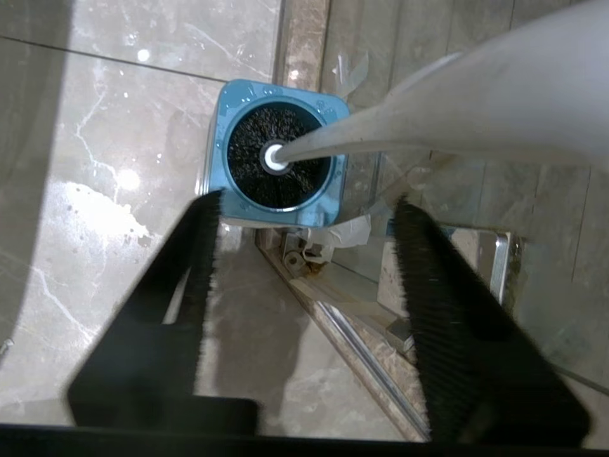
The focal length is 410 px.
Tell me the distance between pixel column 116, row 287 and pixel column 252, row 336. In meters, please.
roughly 0.168 meters

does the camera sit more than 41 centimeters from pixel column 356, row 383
yep

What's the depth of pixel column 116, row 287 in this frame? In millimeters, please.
roughly 433 millimeters

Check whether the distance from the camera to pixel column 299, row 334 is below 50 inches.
yep

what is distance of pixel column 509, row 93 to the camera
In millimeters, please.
roughly 69 millimeters

